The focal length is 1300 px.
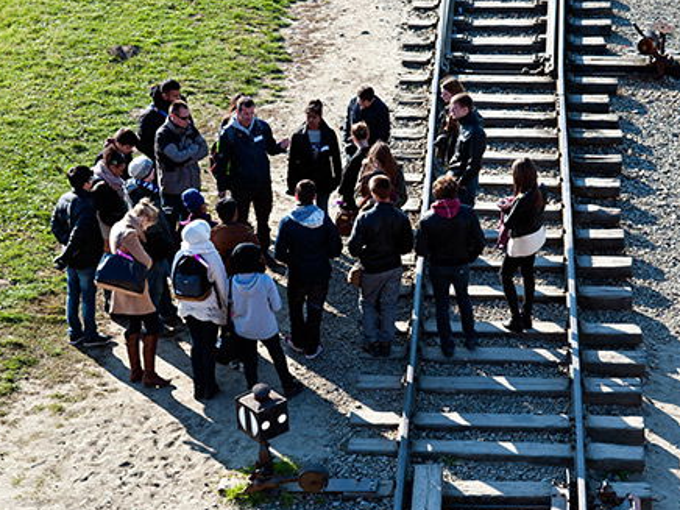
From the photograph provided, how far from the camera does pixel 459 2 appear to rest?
19.1 m

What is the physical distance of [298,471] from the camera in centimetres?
1147

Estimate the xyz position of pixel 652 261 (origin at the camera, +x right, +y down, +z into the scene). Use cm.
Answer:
(349, 7, 1446)

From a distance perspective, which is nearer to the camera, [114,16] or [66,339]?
[66,339]

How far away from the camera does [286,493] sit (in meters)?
11.3

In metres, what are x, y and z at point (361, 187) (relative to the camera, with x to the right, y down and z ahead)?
(0.21, -0.67, 13.06)

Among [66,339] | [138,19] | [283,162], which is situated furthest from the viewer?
[138,19]

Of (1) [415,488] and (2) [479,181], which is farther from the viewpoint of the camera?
(2) [479,181]

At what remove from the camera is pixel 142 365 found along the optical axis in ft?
43.3

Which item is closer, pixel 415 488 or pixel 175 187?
pixel 415 488

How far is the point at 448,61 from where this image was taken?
17634 mm

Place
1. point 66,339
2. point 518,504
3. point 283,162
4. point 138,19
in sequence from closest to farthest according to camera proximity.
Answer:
point 518,504
point 66,339
point 283,162
point 138,19

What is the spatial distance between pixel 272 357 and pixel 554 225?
4.03 m

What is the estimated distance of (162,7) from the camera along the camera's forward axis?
66.9 feet

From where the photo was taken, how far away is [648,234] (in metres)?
14.9

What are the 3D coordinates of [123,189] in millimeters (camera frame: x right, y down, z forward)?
(-2183, -663, 13253)

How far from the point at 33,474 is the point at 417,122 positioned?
7.32m

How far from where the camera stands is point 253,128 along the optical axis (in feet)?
45.5

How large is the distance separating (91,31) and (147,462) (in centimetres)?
984

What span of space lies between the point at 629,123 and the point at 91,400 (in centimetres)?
813

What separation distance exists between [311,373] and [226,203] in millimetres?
1897

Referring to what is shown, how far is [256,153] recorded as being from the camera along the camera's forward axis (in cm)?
1389

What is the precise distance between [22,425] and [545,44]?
9.37 metres
